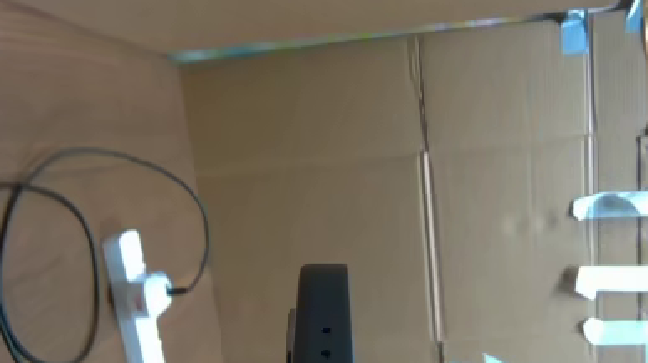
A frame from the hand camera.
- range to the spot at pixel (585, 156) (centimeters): 101.4
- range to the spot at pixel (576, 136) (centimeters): 101.3
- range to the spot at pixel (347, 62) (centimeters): 102.3
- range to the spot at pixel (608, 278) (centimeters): 102.8
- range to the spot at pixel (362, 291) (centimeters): 105.9
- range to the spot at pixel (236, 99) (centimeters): 104.1
